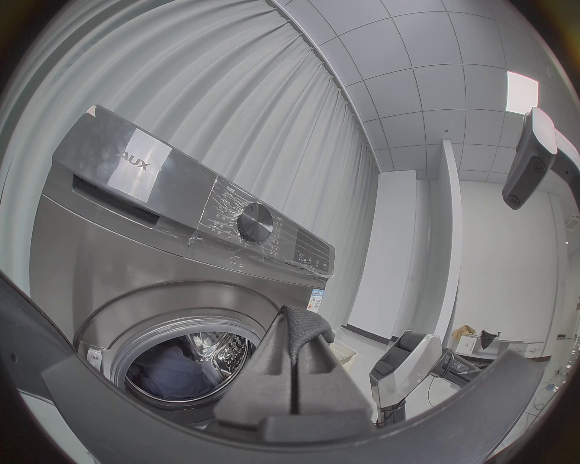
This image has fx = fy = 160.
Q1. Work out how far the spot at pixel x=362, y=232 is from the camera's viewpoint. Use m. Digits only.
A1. 2.130

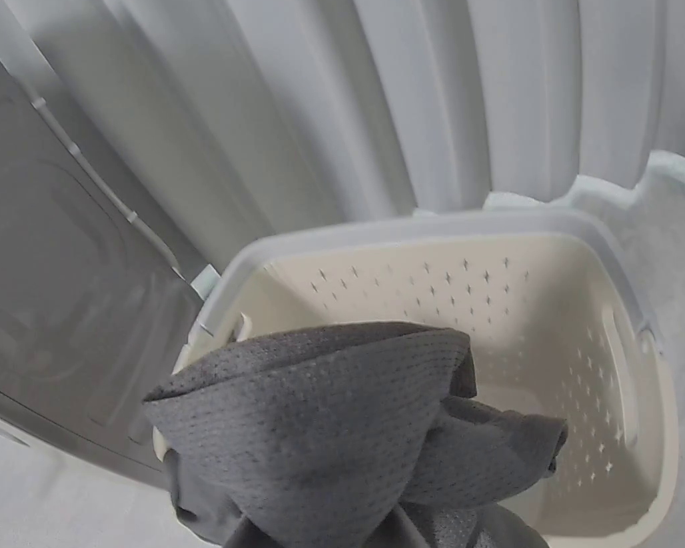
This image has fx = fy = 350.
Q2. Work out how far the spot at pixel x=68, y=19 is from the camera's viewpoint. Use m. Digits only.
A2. 0.431

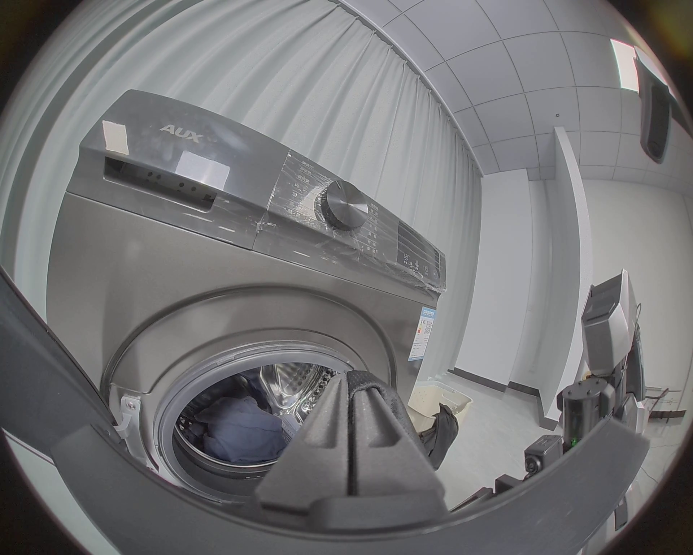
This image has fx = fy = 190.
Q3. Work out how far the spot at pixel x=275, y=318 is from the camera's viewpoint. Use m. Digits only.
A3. 0.195

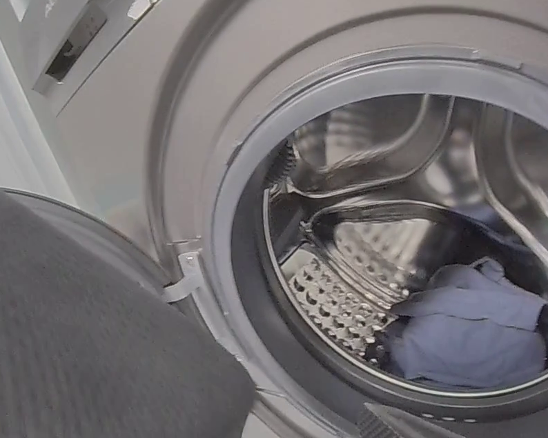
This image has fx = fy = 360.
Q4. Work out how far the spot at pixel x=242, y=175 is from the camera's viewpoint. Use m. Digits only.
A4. 0.246

